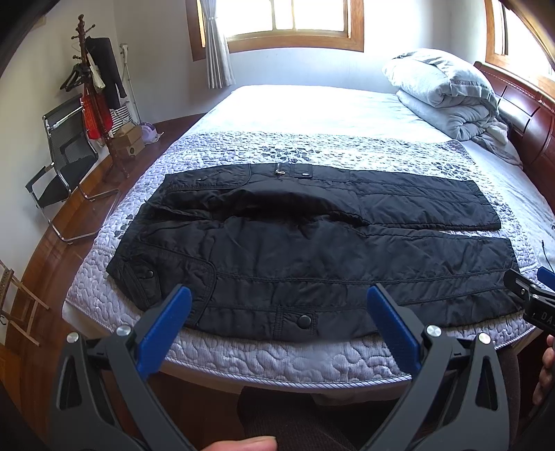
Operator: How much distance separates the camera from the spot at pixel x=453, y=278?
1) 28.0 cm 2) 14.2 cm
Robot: 1
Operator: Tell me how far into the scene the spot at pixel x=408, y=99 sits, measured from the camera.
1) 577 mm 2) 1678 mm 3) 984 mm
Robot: 3
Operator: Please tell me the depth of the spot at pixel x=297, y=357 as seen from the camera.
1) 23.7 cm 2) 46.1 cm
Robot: 1
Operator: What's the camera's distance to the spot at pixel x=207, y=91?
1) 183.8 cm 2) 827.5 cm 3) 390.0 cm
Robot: 1
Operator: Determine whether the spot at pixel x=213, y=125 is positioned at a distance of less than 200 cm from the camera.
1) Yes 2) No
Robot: 1
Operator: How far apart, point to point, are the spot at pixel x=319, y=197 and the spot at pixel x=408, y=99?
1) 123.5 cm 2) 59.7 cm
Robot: 1
